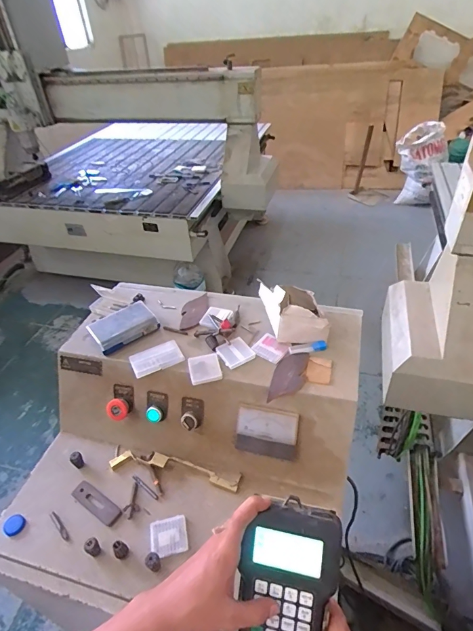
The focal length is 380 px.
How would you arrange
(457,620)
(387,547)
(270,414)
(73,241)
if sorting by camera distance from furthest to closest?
(73,241)
(387,547)
(457,620)
(270,414)

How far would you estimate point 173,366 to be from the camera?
67.1cm

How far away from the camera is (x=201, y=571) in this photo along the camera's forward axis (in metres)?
0.396

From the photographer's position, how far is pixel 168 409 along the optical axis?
2.218 ft

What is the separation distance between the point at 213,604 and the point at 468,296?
922 millimetres

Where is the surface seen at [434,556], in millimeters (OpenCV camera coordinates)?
(603, 731, 1154)

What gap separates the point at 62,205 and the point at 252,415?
2172mm

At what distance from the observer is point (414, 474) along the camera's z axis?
1329 millimetres

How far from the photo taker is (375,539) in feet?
4.707

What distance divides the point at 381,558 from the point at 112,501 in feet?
3.826

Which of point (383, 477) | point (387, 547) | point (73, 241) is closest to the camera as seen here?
point (387, 547)

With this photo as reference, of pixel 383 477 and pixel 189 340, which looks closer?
pixel 189 340

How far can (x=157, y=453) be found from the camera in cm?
67.9

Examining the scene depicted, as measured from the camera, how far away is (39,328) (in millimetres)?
2557

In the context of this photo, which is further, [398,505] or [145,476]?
[398,505]

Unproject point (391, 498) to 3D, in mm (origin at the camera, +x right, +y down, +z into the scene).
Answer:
(618, 729, 1515)

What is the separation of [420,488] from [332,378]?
0.966 m

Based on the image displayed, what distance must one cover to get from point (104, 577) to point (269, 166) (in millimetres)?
2244

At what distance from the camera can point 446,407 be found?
1.059 m

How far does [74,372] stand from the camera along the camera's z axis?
0.729 m

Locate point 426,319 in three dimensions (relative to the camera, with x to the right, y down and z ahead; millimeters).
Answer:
(544, 13, 1086)

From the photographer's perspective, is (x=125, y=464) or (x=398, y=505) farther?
(x=398, y=505)

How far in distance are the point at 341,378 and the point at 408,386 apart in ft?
1.733
